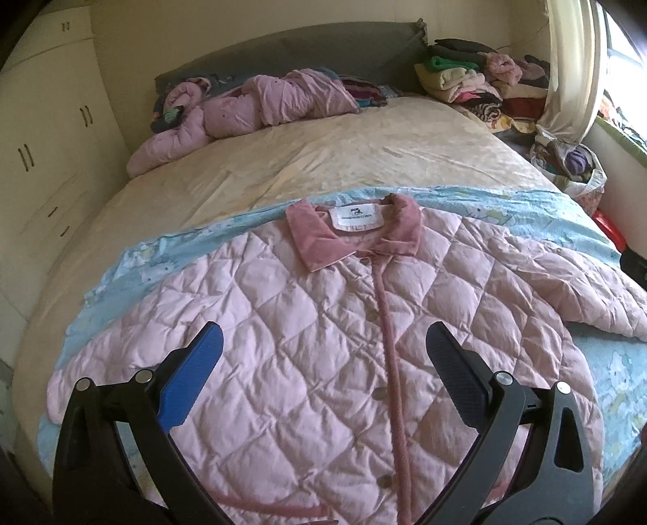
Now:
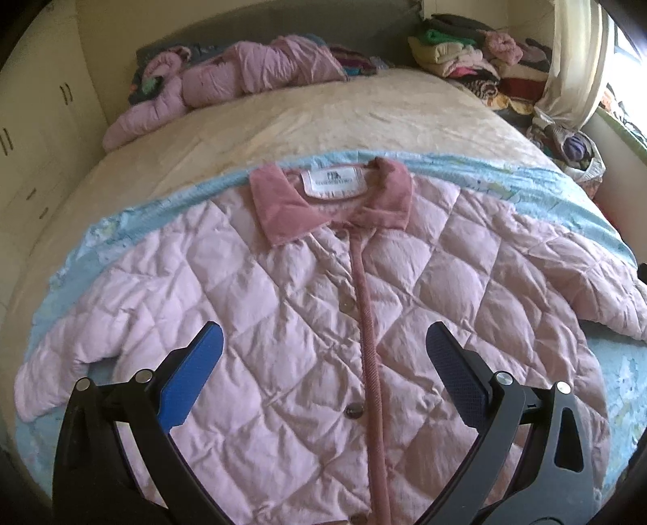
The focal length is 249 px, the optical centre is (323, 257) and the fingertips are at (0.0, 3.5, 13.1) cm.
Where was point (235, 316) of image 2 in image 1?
[283, 326]
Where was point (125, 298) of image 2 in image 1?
[181, 312]
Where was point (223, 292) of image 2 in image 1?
[271, 308]
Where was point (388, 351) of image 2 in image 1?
[404, 348]
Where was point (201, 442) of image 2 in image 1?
[257, 424]
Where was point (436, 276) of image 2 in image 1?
[440, 291]
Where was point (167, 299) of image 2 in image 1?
[222, 313]
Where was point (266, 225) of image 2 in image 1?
[304, 254]
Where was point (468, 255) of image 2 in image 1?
[466, 274]
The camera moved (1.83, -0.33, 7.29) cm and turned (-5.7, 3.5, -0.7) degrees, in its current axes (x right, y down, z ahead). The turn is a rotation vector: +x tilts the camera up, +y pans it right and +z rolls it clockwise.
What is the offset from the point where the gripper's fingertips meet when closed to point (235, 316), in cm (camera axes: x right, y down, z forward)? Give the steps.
In image 1: (283, 326)
Lens distortion: too large to triangulate
Depth: about 23.5 cm
Right of the camera: about -8.8 cm
Down from the camera: about 5.9 cm
From the fingertips = (right, down, depth) - fingertips = (-8.8, 5.9, 23.5) - (0.0, 3.5, 13.1) = (-8.8, 2.4, 10.4) cm
Is that point where the fingertips would close? no
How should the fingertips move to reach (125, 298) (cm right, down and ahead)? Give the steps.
In image 1: (181, 312)
Lens distortion: too large to triangulate
Depth: about 22.7 cm
Right of the camera: about -23.8 cm
Down from the camera: about 4.9 cm
From the fingertips = (right, down, depth) - fingertips = (-23.8, 4.9, 22.7) - (0.0, 3.5, 13.1) = (-23.8, 1.4, 9.6) cm
Is that point where the fingertips would close? no
